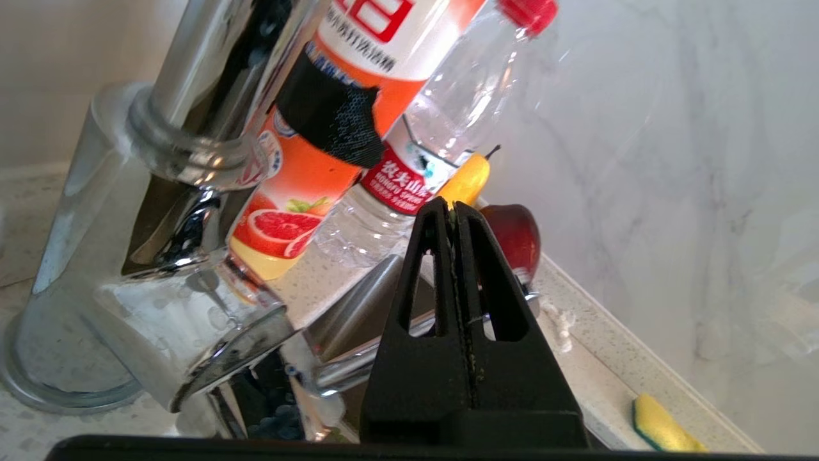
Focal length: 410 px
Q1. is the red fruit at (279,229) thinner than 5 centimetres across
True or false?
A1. True.

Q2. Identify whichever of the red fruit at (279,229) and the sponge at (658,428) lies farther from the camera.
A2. The sponge.

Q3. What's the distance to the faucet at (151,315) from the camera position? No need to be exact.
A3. 11 centimetres.

